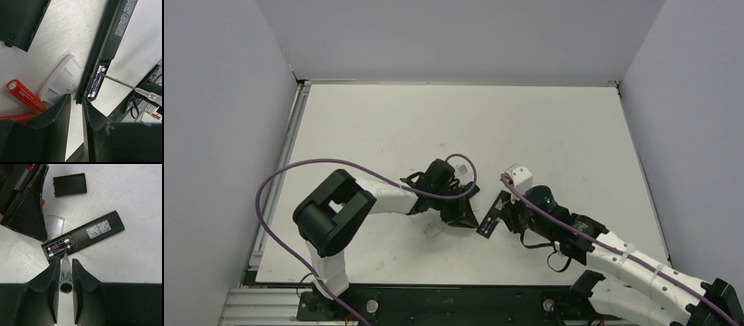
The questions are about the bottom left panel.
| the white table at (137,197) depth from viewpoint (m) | 0.25 |
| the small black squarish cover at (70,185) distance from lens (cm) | 25 |
